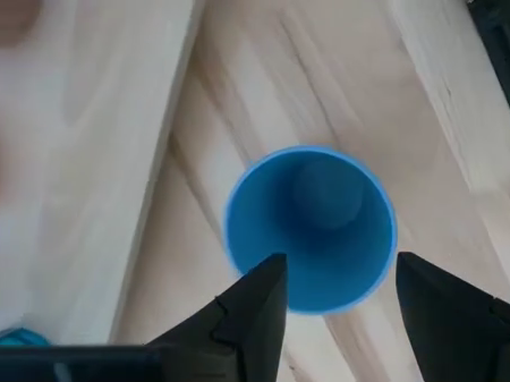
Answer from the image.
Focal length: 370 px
Input: Does the end effector need a leftward or rightward shift to align with the blue cup at 308,208?
Output: Left
Input: how far is the blue cup at 308,208 in front of gripper along the direction its pointing
Output: About 16.2 cm
